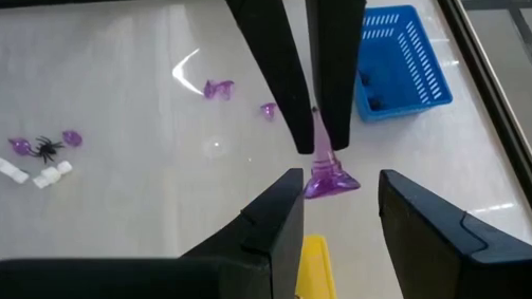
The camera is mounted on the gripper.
If the black spider were pushed a little toward the right edge of the frame, would it get farther from the centre?
no
To drop the black spider out of the shot soonest, which way should the camera pan, left or right?
right
